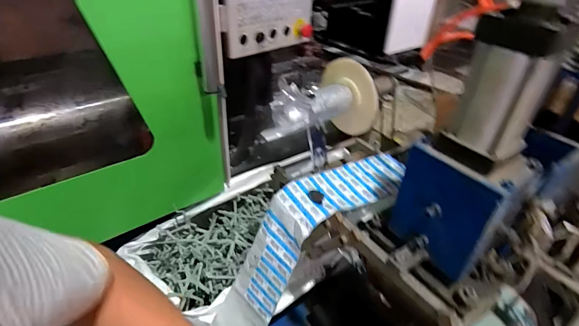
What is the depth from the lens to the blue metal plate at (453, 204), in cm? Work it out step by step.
Edges: (407, 153), (497, 204)
Real span parallel to the image plane ≈ 14.1 cm
Apparent span = √((497 - 407)² + (204 - 153)²) = 103 px
Focal length ≈ 340 px
Distance from the camera = focal length × real span / apparent span = 340 × 14.1 / 103 = 46.5 cm
